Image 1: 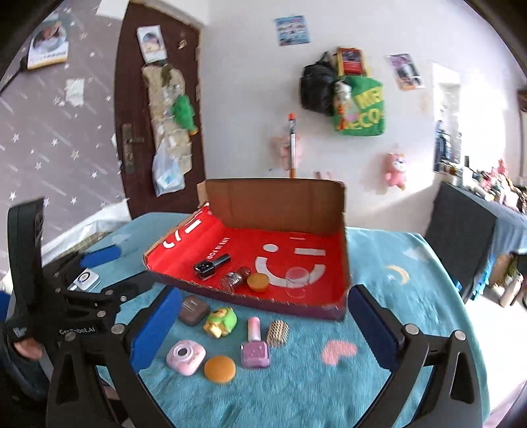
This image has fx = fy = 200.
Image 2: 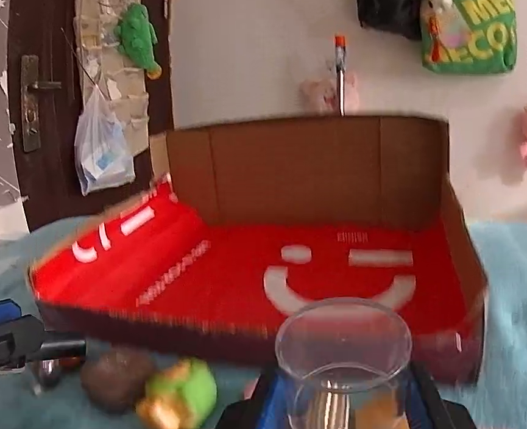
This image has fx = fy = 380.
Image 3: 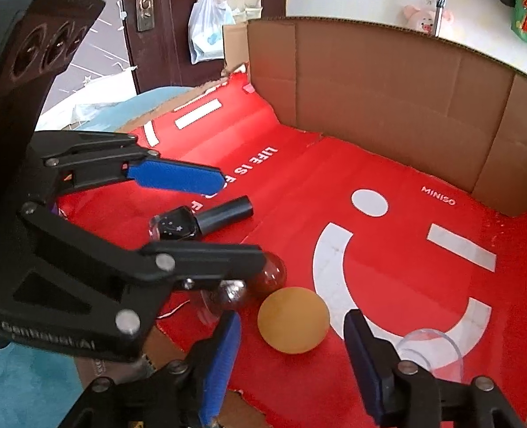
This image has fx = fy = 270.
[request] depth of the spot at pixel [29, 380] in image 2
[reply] Roughly 21.4 centimeters from the viewpoint.
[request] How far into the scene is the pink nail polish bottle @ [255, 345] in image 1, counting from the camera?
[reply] I'd say 21.7 centimeters.
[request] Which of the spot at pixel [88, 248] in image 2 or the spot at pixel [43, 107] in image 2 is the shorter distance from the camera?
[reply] The spot at pixel [88, 248] in image 2, it seems.
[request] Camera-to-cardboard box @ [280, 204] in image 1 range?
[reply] I'd estimate 47.8 centimeters.
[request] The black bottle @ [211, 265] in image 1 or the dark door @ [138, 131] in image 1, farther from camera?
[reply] Farther: the dark door
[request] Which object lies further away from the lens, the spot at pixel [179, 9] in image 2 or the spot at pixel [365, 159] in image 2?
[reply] The spot at pixel [179, 9] in image 2 sits farther back.
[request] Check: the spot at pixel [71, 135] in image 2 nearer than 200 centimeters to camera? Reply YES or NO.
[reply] YES
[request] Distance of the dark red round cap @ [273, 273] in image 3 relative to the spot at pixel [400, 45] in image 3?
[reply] About 21.4 centimeters, straight-line.
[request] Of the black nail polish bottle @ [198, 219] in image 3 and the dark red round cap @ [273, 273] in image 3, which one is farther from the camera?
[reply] The black nail polish bottle is more distant.
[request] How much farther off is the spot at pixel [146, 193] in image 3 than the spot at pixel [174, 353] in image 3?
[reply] Approximately 11.3 centimeters.
